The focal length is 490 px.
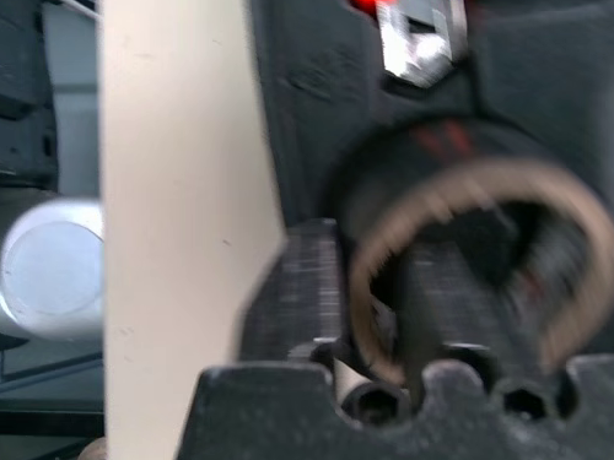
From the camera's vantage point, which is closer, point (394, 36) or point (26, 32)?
point (394, 36)

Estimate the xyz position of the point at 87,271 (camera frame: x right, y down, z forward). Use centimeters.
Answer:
(-12.9, 2.4, 29.3)

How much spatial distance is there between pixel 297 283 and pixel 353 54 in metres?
0.057

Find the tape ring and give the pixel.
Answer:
(478, 265)

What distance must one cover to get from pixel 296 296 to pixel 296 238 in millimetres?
19

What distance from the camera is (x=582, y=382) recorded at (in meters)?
0.054

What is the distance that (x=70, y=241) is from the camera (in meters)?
0.295

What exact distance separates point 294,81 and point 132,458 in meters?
0.123

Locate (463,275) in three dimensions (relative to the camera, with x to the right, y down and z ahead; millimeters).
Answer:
(24, 7, 75)

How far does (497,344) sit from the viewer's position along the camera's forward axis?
0.063 meters

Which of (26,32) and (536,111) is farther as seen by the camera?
(26,32)

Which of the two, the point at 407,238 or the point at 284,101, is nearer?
the point at 407,238

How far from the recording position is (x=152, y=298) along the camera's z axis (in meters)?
0.148

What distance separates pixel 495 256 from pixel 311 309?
43 mm

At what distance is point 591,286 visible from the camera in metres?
0.088

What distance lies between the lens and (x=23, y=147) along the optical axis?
0.307 m

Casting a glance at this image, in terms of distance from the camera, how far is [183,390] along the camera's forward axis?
0.484ft

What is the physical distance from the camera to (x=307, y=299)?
0.229 ft
